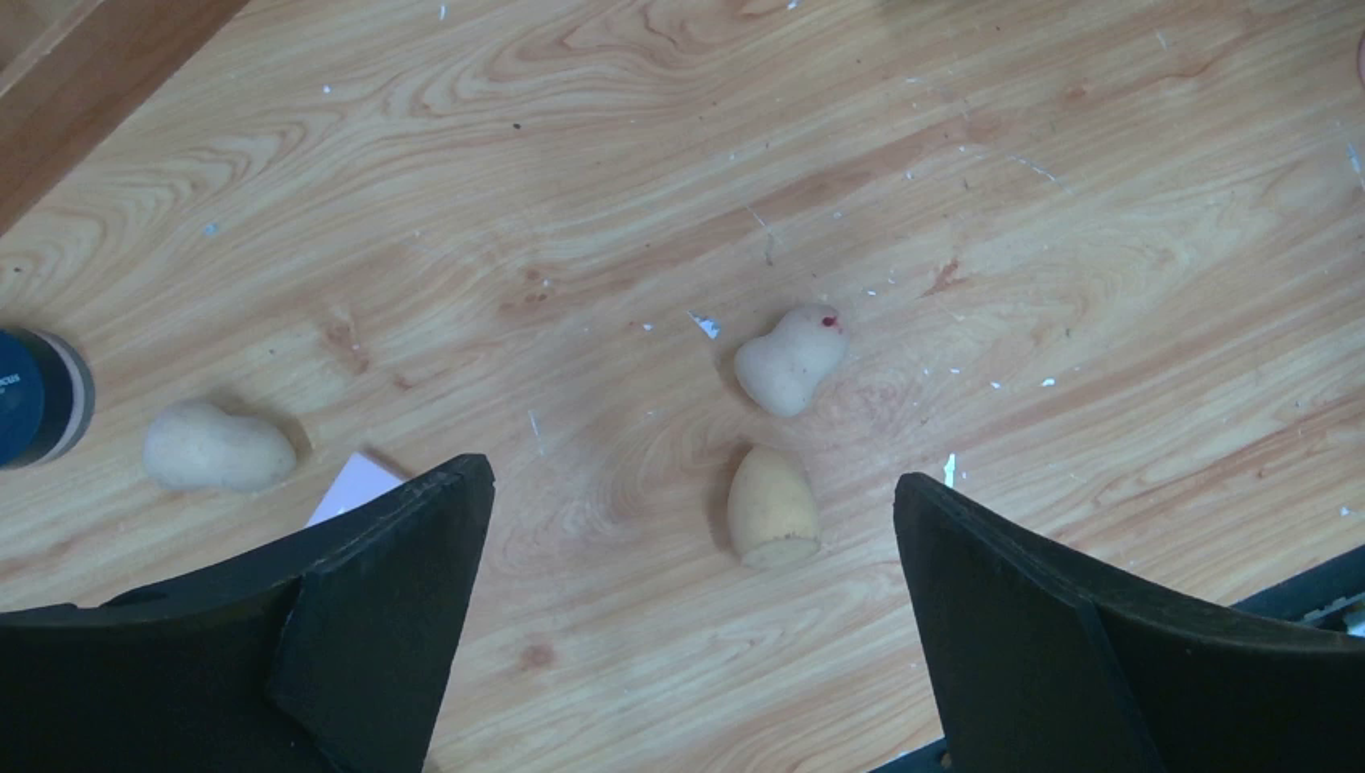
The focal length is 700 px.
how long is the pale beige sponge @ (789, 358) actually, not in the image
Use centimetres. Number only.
4.9
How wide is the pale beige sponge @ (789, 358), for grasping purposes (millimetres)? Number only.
32
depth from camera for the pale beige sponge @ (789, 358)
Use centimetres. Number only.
29.3
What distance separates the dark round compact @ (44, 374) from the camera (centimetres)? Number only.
28.9
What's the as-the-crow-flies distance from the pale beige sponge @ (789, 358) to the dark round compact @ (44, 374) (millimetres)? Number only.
314
